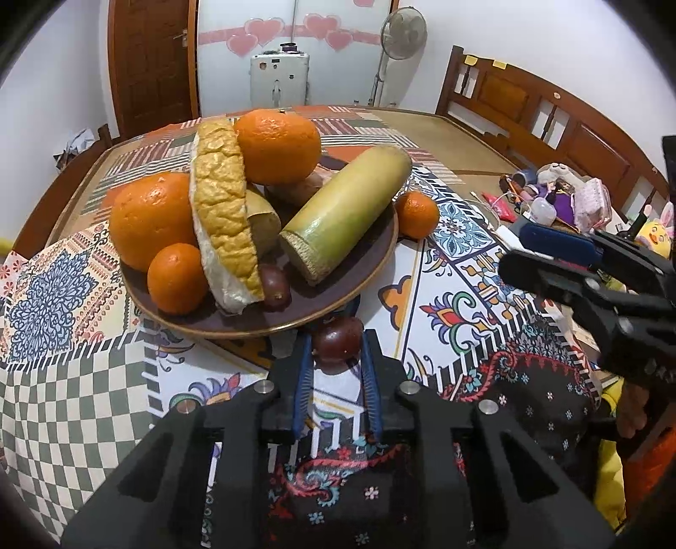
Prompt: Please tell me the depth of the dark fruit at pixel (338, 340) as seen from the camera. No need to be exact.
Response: Its depth is about 117 mm.

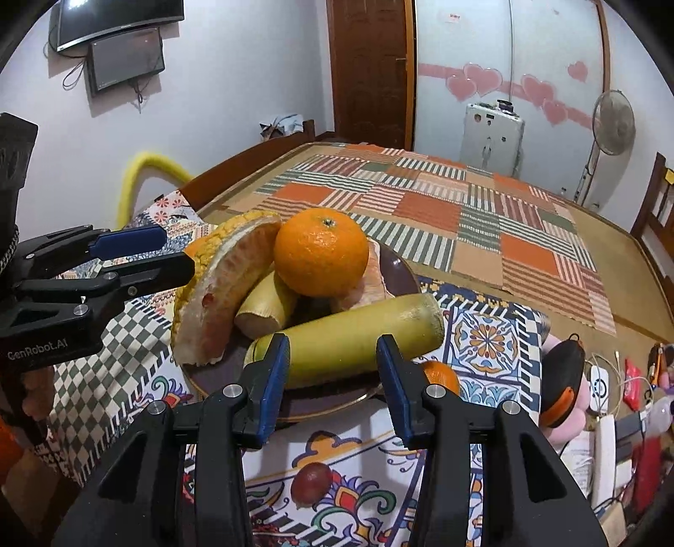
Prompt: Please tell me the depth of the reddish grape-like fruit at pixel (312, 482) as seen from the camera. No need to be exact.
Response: Its depth is about 107 mm.

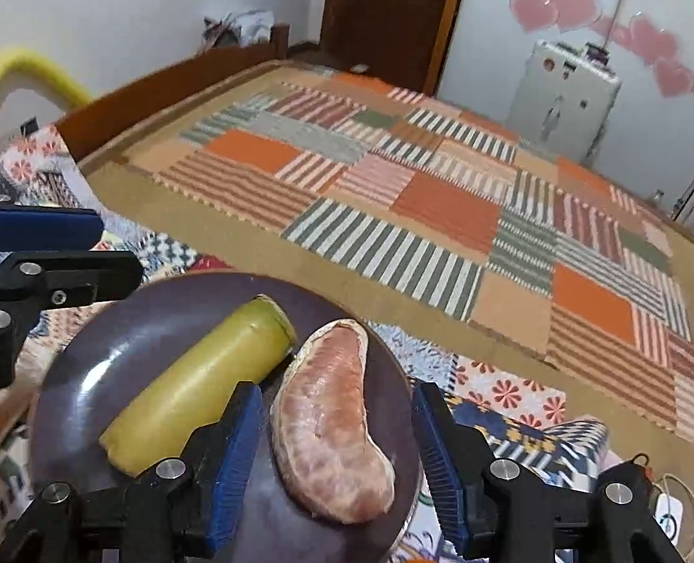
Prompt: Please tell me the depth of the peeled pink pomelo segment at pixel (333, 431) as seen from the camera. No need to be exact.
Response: Its depth is about 165 mm.

